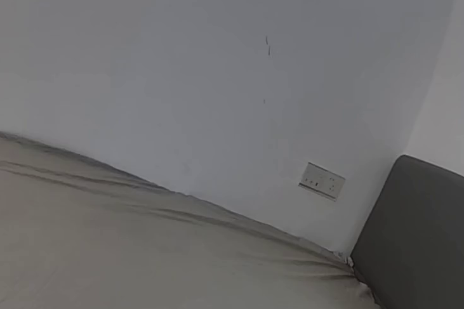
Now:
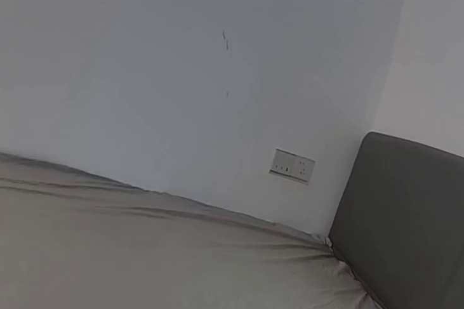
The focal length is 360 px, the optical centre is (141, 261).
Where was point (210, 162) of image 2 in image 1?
[240, 169]
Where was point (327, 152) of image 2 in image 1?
[358, 171]
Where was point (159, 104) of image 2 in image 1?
[193, 104]
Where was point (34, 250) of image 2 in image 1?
[59, 247]
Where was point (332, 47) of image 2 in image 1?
[373, 65]
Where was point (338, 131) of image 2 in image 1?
[371, 152]
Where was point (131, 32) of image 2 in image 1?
[171, 28]
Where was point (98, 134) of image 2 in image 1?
[127, 129]
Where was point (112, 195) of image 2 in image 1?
[138, 193]
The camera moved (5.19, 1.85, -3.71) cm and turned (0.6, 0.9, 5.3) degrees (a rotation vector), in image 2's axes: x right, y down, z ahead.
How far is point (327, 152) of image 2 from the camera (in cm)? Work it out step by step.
Same point in image 1: (358, 171)
Lens distortion: too large to triangulate
Estimated depth ≈ 128.9 cm
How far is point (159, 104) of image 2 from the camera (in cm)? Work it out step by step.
Same point in image 1: (193, 104)
Lens distortion: too large to triangulate
Estimated depth ≈ 128.2 cm
